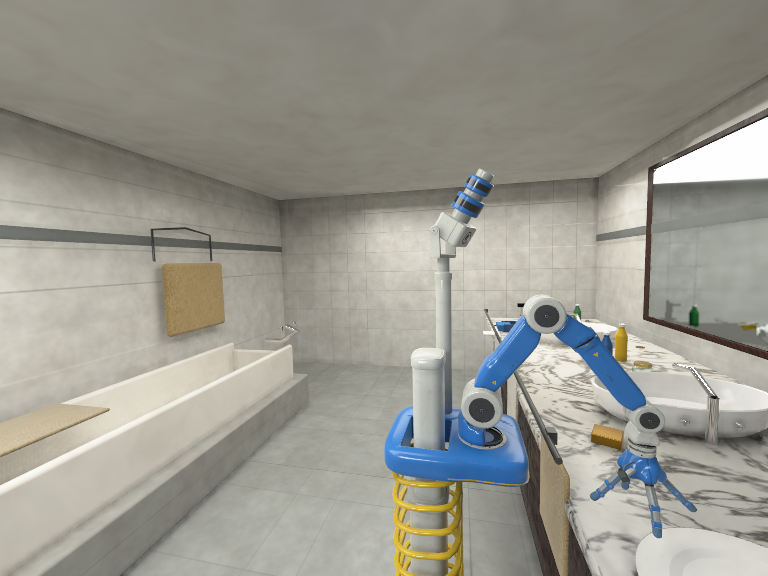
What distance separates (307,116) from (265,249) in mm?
3028

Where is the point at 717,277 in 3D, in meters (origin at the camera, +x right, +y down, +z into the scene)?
(2.382, -0.075, 2.388)

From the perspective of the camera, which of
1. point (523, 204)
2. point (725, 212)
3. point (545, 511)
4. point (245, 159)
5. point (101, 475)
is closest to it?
point (545, 511)

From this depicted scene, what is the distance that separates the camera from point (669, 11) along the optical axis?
1459 millimetres

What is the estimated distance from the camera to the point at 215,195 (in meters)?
4.073

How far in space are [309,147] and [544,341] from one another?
2.703m

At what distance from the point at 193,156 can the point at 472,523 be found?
3805mm

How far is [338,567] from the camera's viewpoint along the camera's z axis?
1.808 meters

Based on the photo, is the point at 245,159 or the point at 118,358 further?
the point at 245,159

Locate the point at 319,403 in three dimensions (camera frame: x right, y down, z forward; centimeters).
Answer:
(-76.0, 136.1, 394.0)

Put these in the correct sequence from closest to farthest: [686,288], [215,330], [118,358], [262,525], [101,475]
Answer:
1. [101,475]
2. [262,525]
3. [686,288]
4. [118,358]
5. [215,330]

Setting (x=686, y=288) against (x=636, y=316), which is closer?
(x=686, y=288)

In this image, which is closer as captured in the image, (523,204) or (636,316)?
(636,316)

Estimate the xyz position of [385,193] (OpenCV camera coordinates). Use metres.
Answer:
(0.023, -1.439, 5.093)

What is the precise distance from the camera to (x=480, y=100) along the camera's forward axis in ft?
7.318

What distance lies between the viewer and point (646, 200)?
3306mm

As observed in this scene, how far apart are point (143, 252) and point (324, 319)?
110.28 inches

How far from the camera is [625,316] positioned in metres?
3.744

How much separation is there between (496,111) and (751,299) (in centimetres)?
204.0

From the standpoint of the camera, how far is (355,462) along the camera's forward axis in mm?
2757

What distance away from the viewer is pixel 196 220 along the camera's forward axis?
12.392 ft

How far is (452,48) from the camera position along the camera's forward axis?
5.502 feet

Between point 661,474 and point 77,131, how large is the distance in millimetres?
3888
